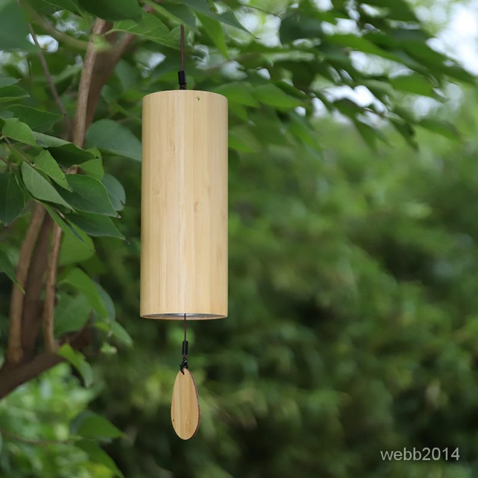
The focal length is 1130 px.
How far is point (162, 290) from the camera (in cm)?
79.7
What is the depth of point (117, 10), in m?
0.68
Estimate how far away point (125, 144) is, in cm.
85.1
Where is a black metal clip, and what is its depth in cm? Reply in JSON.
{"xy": [184, 357], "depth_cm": 84.9}
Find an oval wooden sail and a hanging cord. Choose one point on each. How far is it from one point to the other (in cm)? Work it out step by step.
Oval wooden sail: at (185, 406), depth ≈ 81.9 cm
Hanging cord: at (182, 71), depth ≈ 83.3 cm
Difference across the image ≈ 24.5 cm
Depth difference = 83.3 − 81.9 = 1.4 cm
Straight-line distance = √(difference across the image² + depth difference²) = √(24.5² + 1.4²) = 24.5 cm
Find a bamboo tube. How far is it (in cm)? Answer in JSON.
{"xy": [185, 206], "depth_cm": 79.6}
